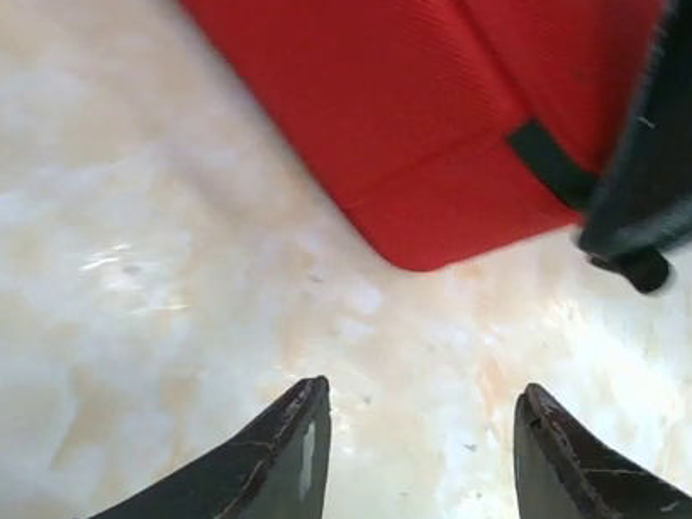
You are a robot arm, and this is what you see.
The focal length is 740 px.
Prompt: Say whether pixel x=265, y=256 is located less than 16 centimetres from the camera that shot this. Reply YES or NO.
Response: NO

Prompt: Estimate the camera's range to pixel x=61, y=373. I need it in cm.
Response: Approximately 20.0 centimetres.

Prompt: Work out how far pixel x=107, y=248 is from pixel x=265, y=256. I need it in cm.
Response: Looks like 5.0 centimetres.

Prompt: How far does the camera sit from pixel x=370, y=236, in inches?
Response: The depth is 10.3 inches.

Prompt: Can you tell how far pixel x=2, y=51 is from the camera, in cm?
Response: 21.3 centimetres.

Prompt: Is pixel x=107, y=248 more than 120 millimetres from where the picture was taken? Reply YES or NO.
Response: YES

